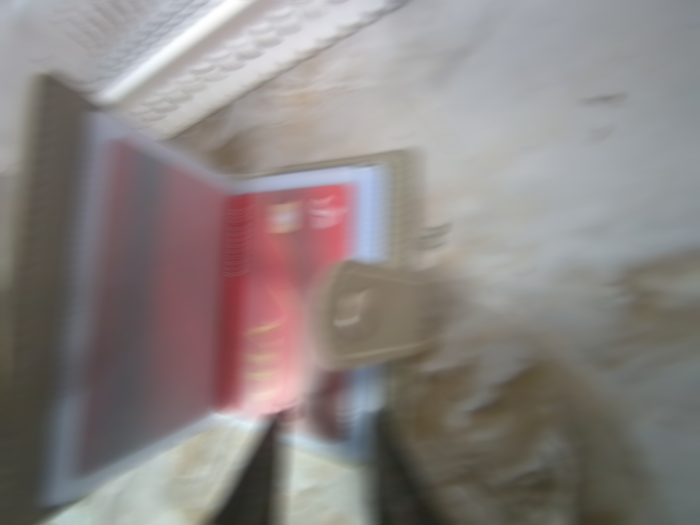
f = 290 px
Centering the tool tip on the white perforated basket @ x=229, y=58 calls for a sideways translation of 0.039 m left.
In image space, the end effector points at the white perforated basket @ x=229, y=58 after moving up.
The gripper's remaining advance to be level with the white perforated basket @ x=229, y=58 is 0.072 m.
